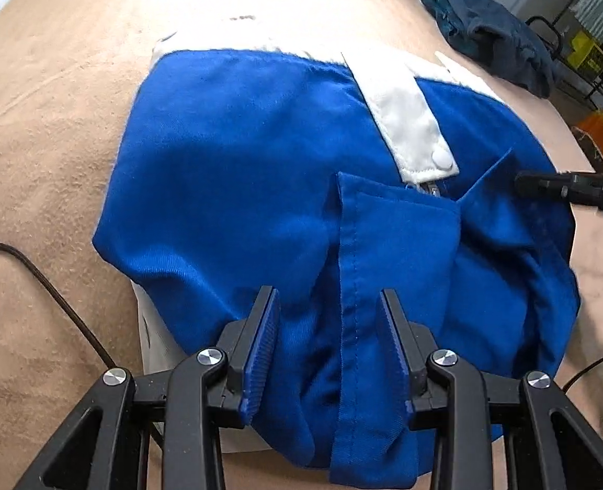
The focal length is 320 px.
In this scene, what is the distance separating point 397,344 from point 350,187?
0.073 metres

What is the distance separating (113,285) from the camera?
156 mm

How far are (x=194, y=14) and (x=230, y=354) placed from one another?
363 millimetres

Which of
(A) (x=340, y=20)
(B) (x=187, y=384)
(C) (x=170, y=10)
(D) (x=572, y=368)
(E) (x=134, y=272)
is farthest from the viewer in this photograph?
(A) (x=340, y=20)

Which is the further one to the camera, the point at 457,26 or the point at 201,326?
the point at 457,26

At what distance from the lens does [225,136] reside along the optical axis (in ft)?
0.408

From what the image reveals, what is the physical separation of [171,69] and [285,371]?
15.0 cm

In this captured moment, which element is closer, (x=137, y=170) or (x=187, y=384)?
(x=187, y=384)

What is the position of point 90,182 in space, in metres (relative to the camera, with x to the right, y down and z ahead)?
(-0.138, -0.037, 0.175)

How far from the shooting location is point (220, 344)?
86 millimetres

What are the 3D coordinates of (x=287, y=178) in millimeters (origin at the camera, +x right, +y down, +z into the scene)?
(-6, -28, 133)

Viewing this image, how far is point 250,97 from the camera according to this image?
0.447 ft

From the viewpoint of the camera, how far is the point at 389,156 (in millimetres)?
159

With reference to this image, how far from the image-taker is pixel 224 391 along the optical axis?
72 millimetres

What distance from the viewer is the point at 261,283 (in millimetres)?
122

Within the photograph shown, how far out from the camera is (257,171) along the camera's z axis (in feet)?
0.421

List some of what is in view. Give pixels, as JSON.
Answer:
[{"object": "tan blanket-covered bed", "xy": [22, 104]}]

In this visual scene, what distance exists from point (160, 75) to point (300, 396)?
16.0cm
